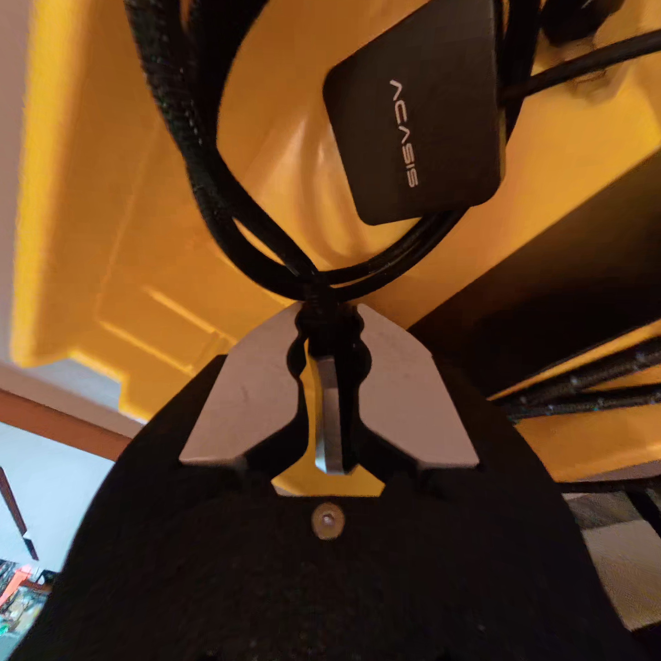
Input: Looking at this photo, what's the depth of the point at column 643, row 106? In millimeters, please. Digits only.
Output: 112
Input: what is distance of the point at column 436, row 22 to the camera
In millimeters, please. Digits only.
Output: 83
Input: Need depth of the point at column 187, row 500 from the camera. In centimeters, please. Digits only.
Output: 6
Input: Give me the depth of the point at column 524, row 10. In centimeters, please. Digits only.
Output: 8
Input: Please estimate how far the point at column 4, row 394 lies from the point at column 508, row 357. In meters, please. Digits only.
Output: 0.48
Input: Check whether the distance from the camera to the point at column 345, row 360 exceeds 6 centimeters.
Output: yes
